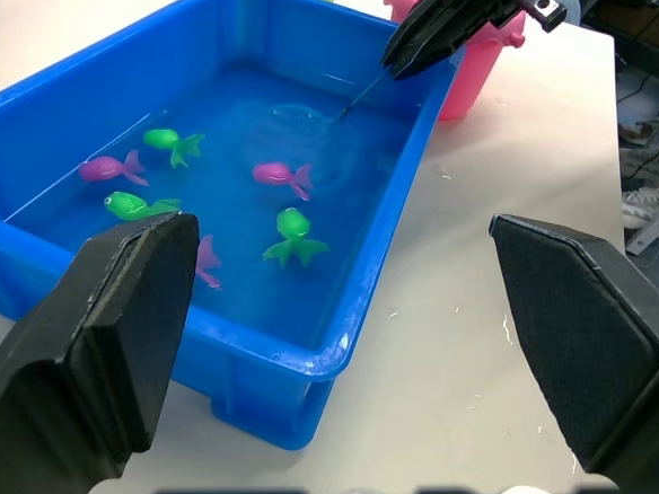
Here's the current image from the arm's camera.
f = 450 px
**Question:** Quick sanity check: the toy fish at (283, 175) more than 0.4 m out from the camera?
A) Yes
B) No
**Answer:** B

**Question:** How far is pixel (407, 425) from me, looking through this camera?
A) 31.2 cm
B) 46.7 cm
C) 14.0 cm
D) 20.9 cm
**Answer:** D

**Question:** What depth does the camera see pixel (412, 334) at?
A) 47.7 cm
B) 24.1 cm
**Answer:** B

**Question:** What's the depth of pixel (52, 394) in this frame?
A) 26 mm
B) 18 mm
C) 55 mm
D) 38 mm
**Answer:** C

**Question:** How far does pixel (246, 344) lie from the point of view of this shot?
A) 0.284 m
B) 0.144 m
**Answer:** B

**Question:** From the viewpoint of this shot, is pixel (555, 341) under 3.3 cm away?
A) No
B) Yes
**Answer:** A

